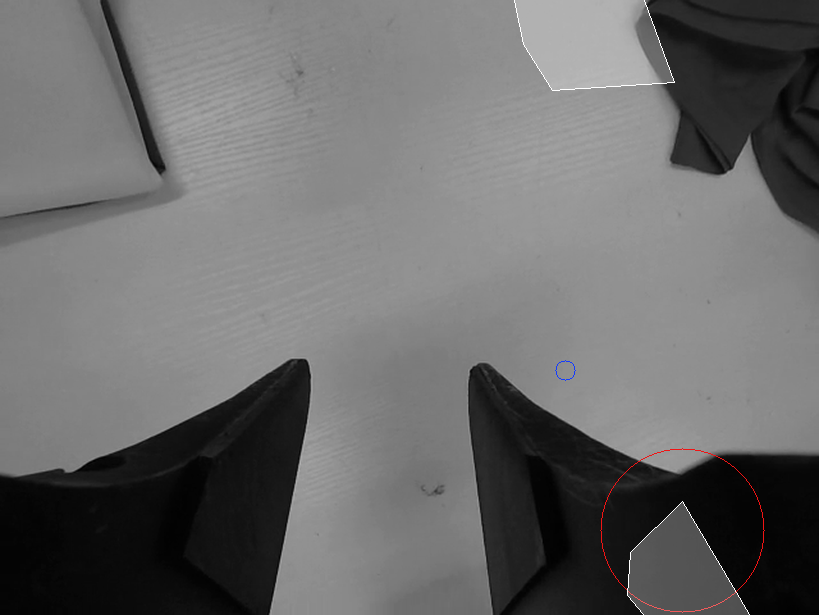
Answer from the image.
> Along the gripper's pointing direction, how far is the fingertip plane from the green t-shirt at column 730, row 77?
24.4 cm
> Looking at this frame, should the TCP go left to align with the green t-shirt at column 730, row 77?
nope
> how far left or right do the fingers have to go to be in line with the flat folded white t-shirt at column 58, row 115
15.8 cm left
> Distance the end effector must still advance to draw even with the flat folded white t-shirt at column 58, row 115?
13.7 cm
